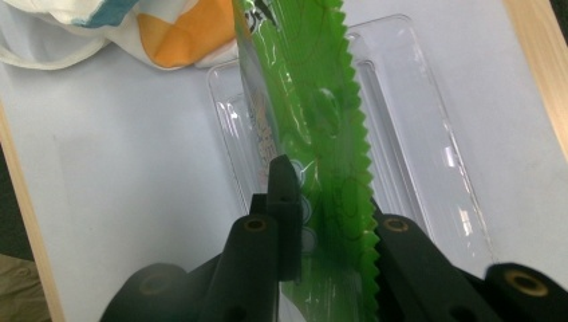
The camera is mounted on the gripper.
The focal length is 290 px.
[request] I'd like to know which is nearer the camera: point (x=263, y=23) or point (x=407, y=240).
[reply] point (x=407, y=240)
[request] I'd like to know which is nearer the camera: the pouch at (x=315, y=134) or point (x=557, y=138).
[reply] pouch at (x=315, y=134)
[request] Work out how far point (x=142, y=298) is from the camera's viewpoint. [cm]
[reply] 5.4
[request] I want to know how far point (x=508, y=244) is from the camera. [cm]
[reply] 27.8
